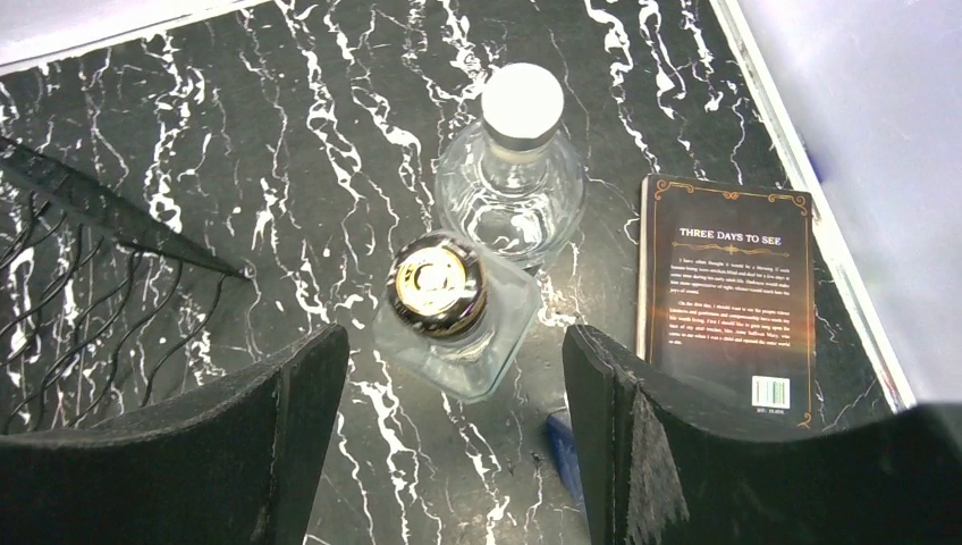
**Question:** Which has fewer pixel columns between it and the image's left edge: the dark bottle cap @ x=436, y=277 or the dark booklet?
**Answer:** the dark bottle cap

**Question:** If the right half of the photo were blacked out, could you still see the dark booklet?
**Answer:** no

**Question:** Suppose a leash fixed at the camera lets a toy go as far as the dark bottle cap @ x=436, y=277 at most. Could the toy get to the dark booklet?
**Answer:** no

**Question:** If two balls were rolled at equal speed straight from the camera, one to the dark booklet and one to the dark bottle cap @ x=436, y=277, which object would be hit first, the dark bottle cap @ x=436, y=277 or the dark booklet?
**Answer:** the dark bottle cap

